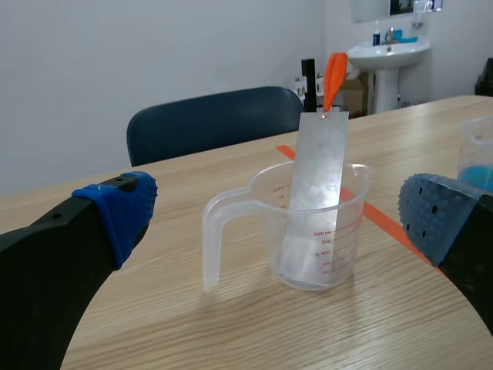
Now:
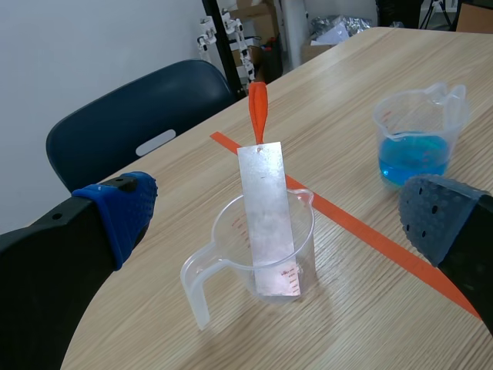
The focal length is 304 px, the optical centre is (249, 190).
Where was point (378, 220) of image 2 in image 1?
hidden
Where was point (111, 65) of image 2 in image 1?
[207, 93]
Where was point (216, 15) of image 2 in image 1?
[311, 76]
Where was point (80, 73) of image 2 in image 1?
[179, 92]
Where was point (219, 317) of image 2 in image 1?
[229, 287]
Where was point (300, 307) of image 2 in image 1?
[324, 301]
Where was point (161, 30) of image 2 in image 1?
[258, 77]
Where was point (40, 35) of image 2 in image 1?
[160, 54]
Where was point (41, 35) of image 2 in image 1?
[161, 54]
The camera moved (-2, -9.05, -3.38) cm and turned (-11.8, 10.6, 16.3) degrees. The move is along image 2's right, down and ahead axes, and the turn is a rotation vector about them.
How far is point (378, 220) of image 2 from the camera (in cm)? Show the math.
Same point in image 1: hidden, so can't triangulate
Estimated depth ≈ 34.4 cm
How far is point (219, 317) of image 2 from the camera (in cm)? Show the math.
Same point in image 1: (229, 287)
Lens distortion: small
Corrected for the turn = (229, 287) rotated by (11.8, -10.6, -16.3) degrees = (193, 233)
Shift in y = 233 - 317 = -84 px
Pixels from centre = 233 - 190 = 43 px
Depth = (focal length * move down - pixels from centre * move ahead) / shift = (304 * (-9.05) - 43 * (-3.38)) / (-84) = (-2751.2 - (-145.34)) / (-84) = -2605.86 / (-84) = 31.0 cm
